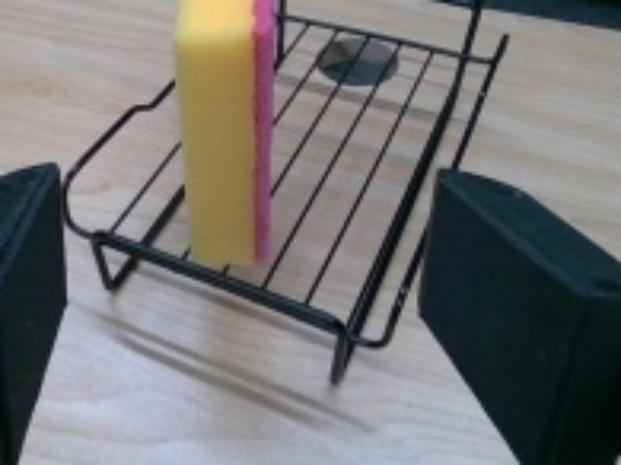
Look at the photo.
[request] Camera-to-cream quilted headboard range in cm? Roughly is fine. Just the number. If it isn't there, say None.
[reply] None
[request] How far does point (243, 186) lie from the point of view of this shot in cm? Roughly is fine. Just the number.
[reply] 24
